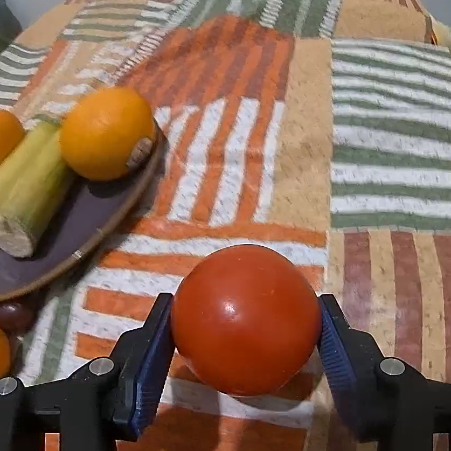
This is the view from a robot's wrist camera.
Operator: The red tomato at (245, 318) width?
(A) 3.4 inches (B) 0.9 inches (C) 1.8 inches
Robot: C
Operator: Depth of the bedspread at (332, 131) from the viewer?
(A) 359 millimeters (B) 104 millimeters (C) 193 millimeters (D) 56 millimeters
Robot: C
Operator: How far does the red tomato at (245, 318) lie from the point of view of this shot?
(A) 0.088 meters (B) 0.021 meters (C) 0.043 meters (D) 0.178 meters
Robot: A
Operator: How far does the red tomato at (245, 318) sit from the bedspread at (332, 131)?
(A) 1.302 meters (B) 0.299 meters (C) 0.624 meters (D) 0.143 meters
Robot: D
